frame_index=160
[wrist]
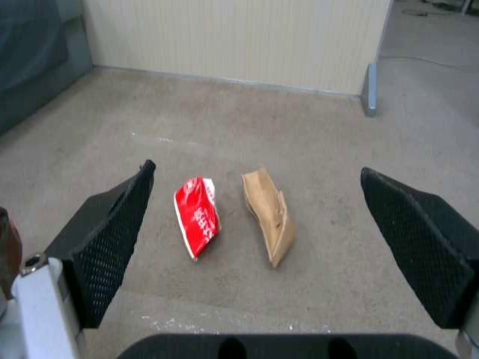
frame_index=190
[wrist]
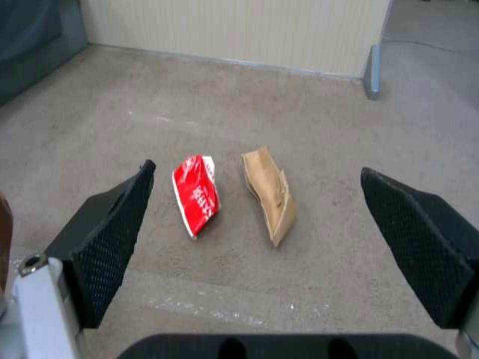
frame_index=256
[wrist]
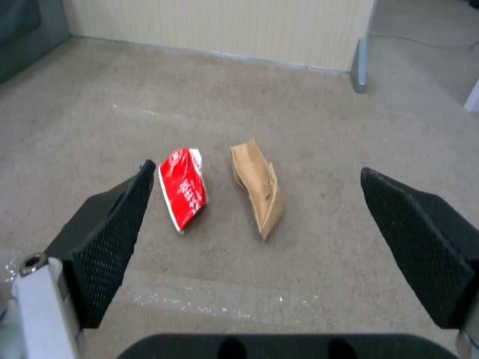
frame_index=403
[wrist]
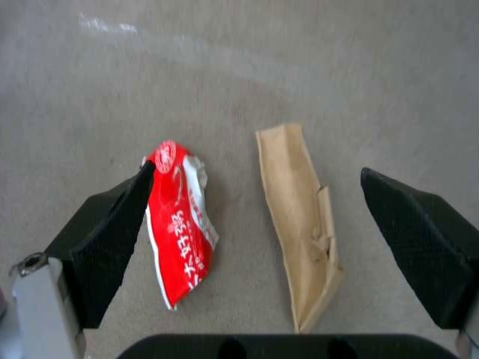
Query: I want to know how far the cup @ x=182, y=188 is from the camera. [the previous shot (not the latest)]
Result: 50.4 centimeters.
